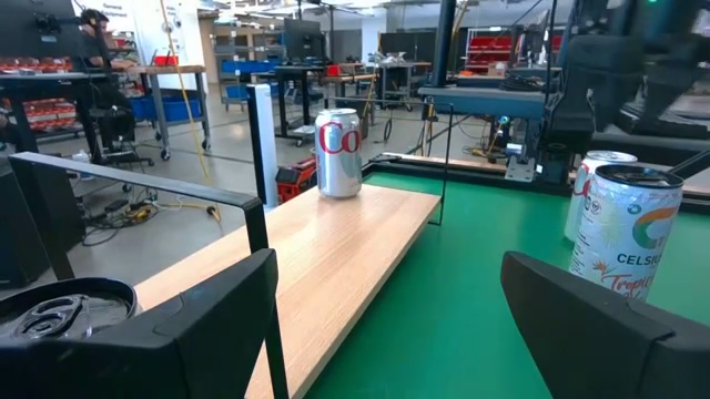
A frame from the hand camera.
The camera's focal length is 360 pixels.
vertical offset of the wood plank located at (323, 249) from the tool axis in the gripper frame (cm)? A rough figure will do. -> 13 cm down
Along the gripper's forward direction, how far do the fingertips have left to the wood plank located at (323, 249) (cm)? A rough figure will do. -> 26 cm
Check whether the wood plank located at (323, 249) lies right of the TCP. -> No
